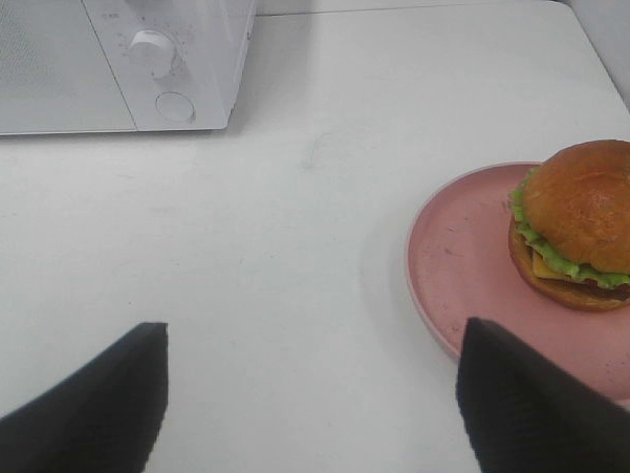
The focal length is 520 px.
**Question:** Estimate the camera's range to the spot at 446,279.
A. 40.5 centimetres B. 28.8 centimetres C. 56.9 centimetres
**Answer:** A

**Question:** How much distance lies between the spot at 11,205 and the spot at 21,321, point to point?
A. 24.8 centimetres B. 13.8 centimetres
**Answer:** B

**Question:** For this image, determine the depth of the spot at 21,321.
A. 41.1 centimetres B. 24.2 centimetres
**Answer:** A

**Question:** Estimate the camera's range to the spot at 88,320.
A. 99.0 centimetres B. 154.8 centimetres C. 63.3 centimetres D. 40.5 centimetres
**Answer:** D

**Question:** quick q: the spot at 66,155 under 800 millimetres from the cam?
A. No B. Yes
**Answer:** B

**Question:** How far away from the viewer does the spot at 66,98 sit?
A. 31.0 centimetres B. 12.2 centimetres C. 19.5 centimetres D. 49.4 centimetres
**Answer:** D

